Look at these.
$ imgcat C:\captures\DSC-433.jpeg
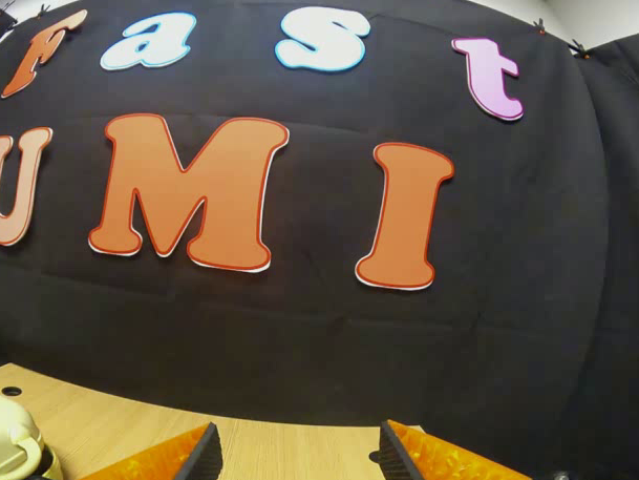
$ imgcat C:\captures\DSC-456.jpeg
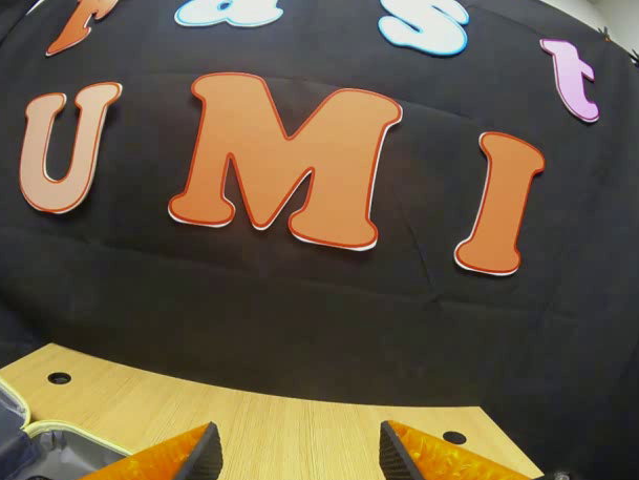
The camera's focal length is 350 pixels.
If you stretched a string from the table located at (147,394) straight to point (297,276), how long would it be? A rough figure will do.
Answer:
40 cm
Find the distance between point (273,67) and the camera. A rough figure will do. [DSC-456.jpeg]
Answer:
54 cm
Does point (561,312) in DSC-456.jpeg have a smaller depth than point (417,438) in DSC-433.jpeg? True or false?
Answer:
false
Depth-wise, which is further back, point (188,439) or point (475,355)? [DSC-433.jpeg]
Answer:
point (475,355)
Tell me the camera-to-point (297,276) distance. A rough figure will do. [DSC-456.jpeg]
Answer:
58 cm
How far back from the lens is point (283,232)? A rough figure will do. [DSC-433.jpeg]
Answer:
59 cm
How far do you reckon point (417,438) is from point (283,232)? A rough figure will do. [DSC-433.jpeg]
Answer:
50 cm
